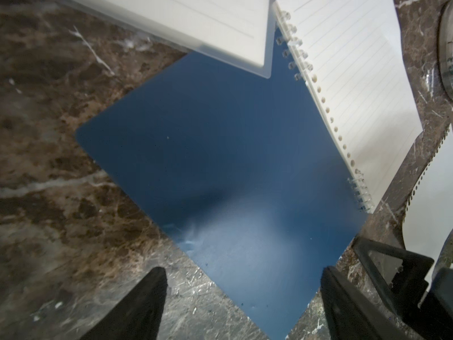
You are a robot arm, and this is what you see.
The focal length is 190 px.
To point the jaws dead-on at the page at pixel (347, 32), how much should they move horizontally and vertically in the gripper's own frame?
10.3 centimetres right; 11.6 centimetres up

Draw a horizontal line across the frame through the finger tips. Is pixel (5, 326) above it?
no

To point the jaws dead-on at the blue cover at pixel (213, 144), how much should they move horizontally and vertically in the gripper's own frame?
2.0 centimetres left; 4.3 centimetres up

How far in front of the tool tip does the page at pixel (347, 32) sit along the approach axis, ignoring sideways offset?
16.0 centimetres

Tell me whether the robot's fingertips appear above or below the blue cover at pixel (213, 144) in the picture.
below

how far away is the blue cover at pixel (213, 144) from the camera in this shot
13.0 centimetres

